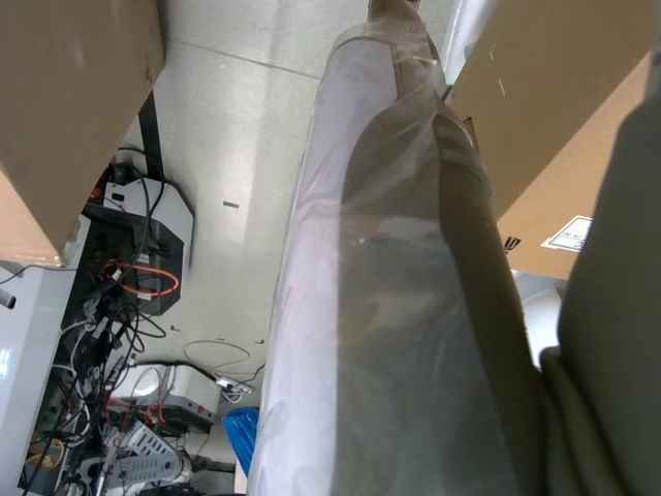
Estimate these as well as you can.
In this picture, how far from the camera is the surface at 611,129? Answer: The depth is 12.7 inches.
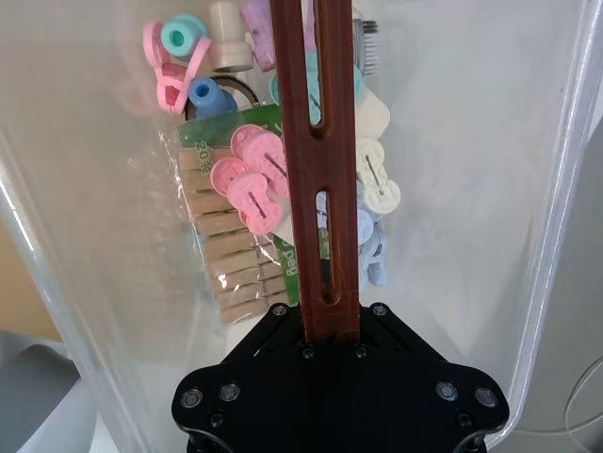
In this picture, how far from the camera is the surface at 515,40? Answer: The depth is 11.0 inches.
